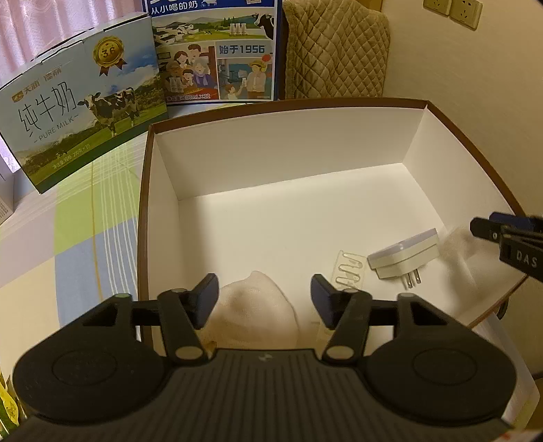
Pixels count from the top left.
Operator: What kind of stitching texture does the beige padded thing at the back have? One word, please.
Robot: Quilted
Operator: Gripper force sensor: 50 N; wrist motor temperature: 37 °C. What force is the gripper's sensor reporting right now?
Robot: The gripper force sensor is reporting 50 N.
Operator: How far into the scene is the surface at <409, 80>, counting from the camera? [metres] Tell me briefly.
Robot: Maybe 0.632 metres.
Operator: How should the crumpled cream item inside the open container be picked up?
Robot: Pinch a raised fold gently and lift it slowly straight up so it clears the container's sides.
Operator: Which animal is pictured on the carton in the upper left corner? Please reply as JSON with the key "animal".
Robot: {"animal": "cow"}
